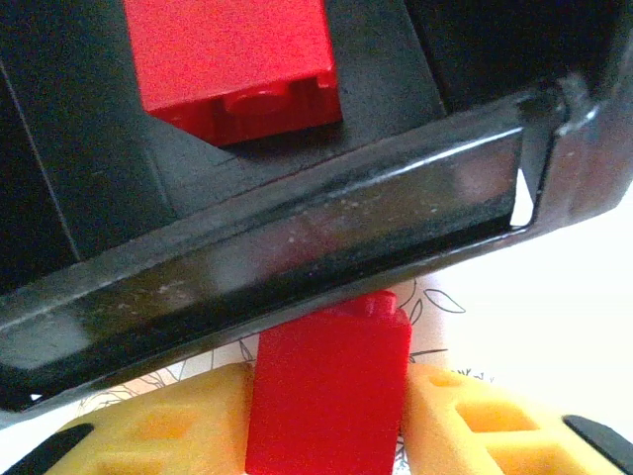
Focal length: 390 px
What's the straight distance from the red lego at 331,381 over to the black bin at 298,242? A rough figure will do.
about 4 centimeters
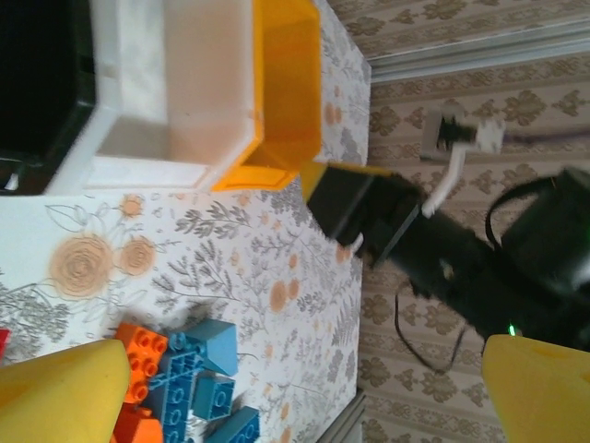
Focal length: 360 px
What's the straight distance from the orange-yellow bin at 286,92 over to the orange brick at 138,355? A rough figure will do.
about 28 centimeters
